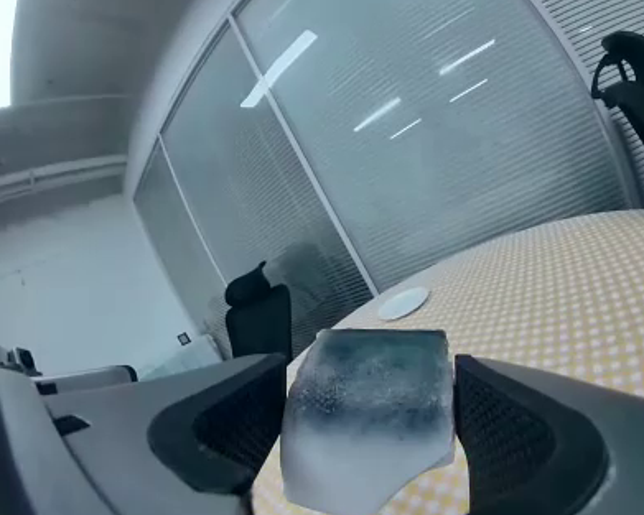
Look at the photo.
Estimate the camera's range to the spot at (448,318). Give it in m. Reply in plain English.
The distance from the camera to the spot at (448,318) is 0.448 m.
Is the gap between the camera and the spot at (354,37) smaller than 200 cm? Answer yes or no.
Yes.
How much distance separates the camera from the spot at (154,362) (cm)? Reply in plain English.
The range from the camera to the spot at (154,362) is 205.3 cm.
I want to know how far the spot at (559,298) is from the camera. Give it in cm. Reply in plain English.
The spot at (559,298) sits 28.0 cm from the camera.
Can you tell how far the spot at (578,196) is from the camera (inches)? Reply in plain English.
The distance between the lens and the spot at (578,196) is 20.6 in.
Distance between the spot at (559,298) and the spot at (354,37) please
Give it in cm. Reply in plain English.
A straight line from the spot at (559,298) to the spot at (354,37) would be 105.8 cm long.
